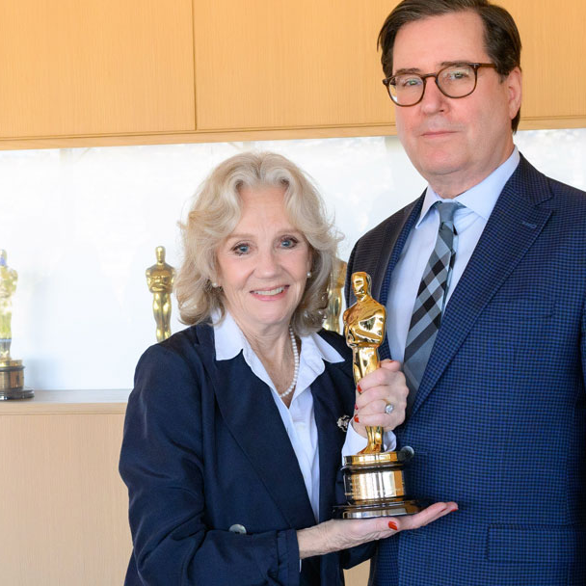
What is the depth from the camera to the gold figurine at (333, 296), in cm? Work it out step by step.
Edge pixels: (337, 259), (332, 330)
Physical size across the line of sight ~ 23.8 cm
Size in pixels = sqrt((337 - 332)**2 + (330 - 259)**2) = 71 px
Focal length ~ 970 px
Distance = focal length * physical size / size in pixels = 970 * 23.8 / 71 = 325.2 cm
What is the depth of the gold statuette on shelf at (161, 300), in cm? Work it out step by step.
Edge pixels: (160, 245), (160, 341)
Physical size across the line of sight ~ 33.3 cm
Size in pixels = 341 - 245 = 96 px
Distance = focal length * physical size / size in pixels = 970 * 33.3 / 96 = 336.5 cm
